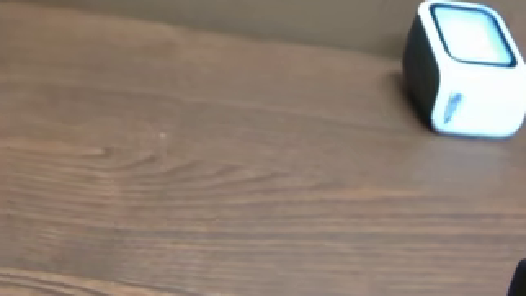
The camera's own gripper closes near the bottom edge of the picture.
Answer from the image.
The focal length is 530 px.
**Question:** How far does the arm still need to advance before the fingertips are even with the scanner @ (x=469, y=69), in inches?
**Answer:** Approx. 14.2 in.

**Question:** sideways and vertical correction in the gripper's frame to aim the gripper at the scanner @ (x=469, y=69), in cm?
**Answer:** Shift 22.1 cm right and 10.7 cm down.

